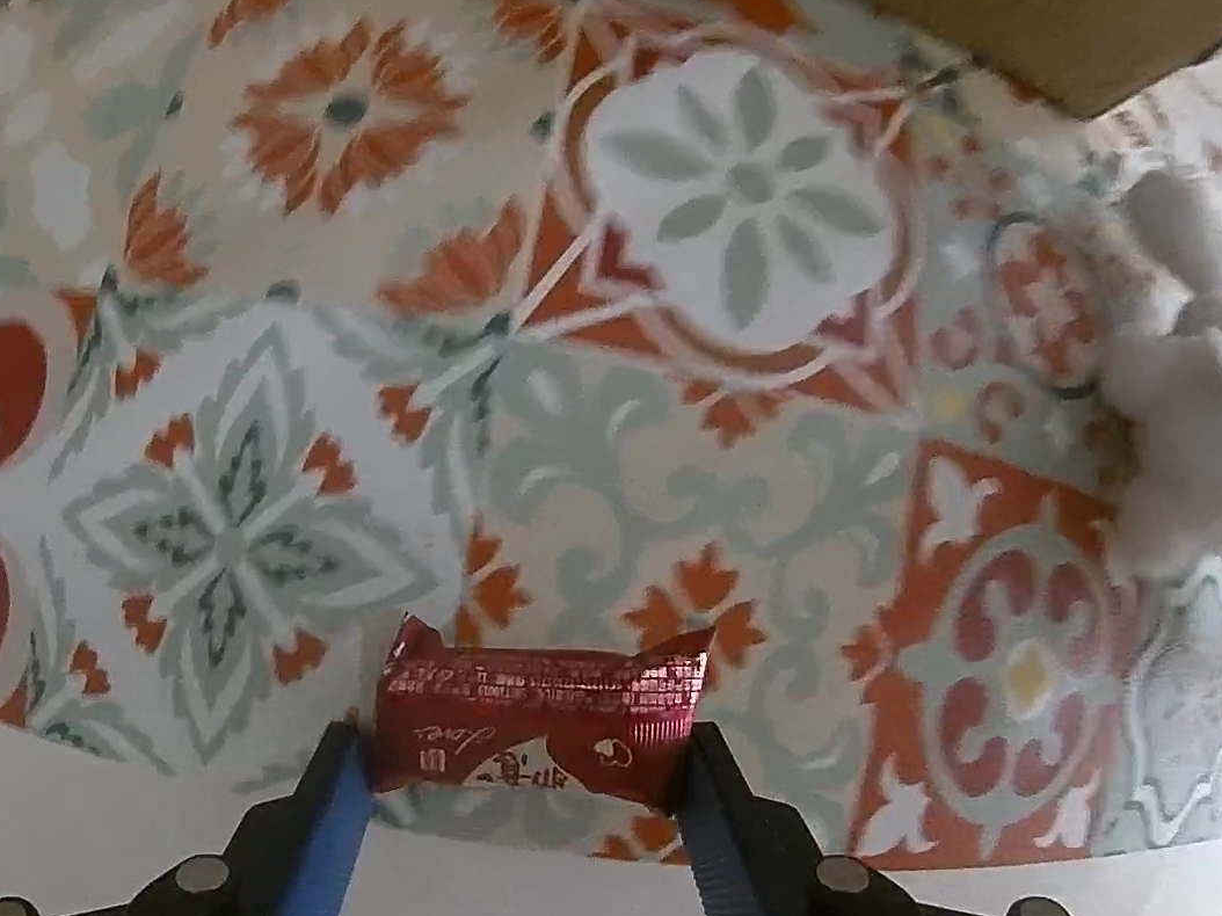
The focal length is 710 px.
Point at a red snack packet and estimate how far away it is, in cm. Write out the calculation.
Position in the image: (486, 715)
Edge pixels: (377, 700), (693, 718)
Apparent span = sqrt((693 - 377)^2 + (718 - 700)^2) = 317 px
Actual span ≈ 4.9 cm
Depth = focal length * actual span / apparent span = 710 * 4.9 / 317 = 11.0 cm
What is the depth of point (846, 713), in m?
0.14
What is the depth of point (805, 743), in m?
0.14
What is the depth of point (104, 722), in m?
0.13
